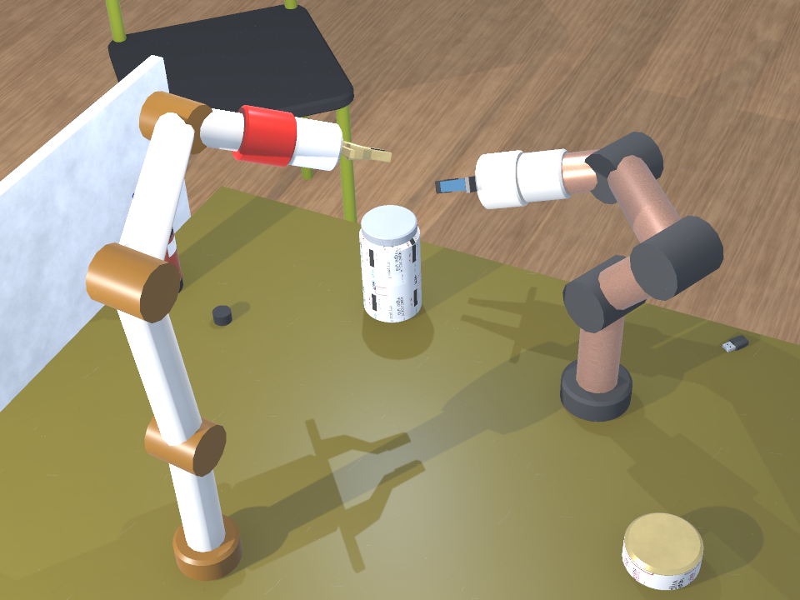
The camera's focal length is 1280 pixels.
Estimate the distance between the camera and the jar at (391, 263). (Unit: m)
1.64
what is distance between the can at (662, 551) and the jar at (391, 263)
(Unit: m)
0.51
How far back from the lens is the plug at (736, 343)? (Unit: m)
1.65
How do the cap at (222, 315) and the can at (662, 551) compare, which is closer to the camera?
can
distance camera the point at (191, 140)
(Unit: m)
1.36
The point at (694, 66) and the point at (195, 487): which is further from the camera?
point at (694, 66)
